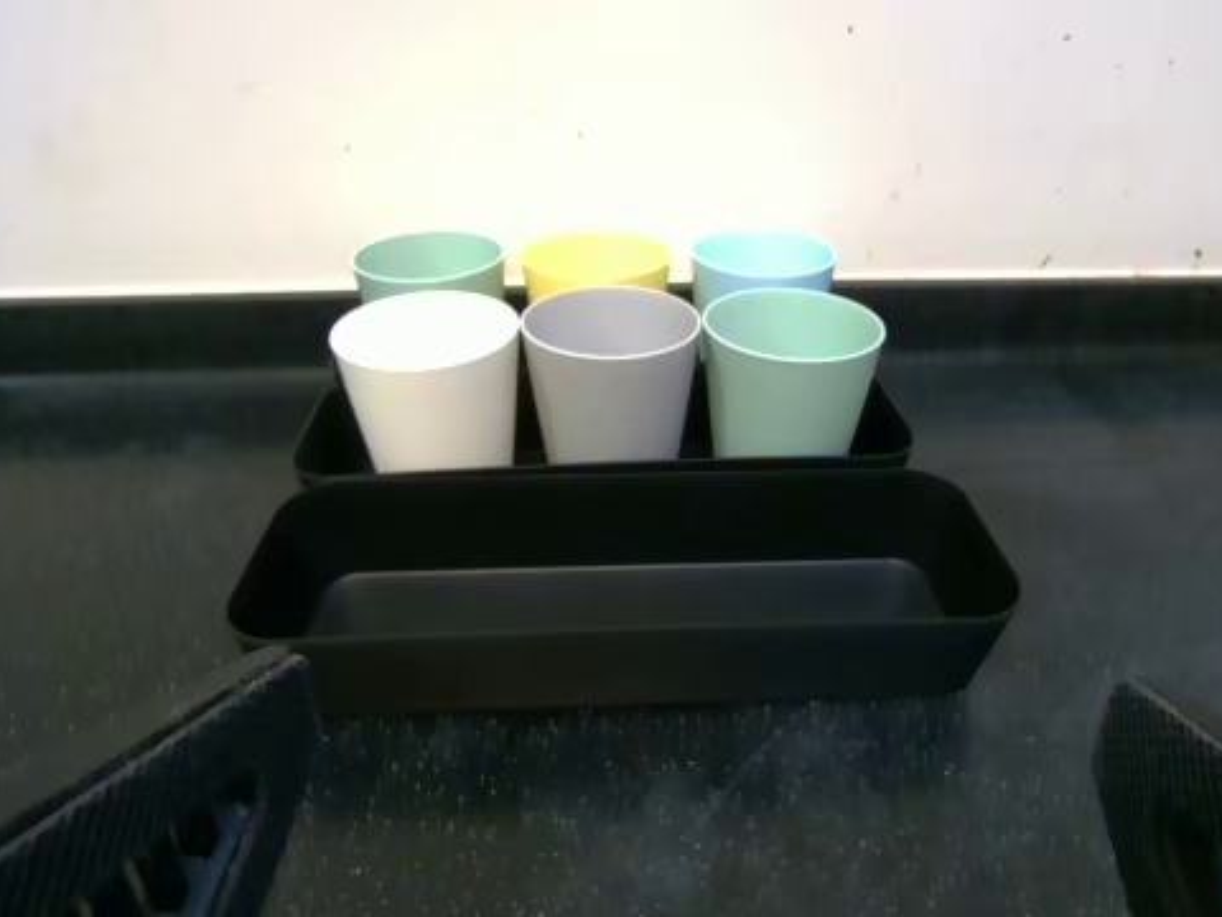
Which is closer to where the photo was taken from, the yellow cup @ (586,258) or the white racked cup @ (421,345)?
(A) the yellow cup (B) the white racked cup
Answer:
B
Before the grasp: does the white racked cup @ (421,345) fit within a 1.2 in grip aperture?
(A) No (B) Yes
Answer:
A
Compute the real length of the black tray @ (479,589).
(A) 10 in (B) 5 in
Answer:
A
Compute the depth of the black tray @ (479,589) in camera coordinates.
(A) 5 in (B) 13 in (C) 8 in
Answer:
B
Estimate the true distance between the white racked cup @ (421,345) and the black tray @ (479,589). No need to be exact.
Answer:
4 in
